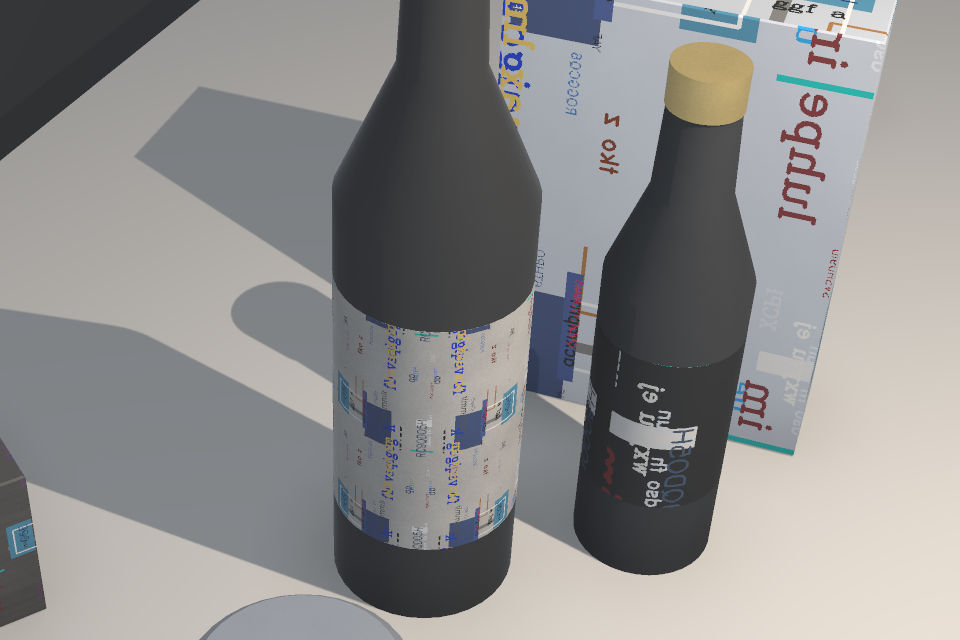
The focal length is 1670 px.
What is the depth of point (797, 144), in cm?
68.0
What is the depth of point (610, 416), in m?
0.670
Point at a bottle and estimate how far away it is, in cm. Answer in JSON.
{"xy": [670, 331], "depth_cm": 63.1}
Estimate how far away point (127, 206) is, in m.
0.910
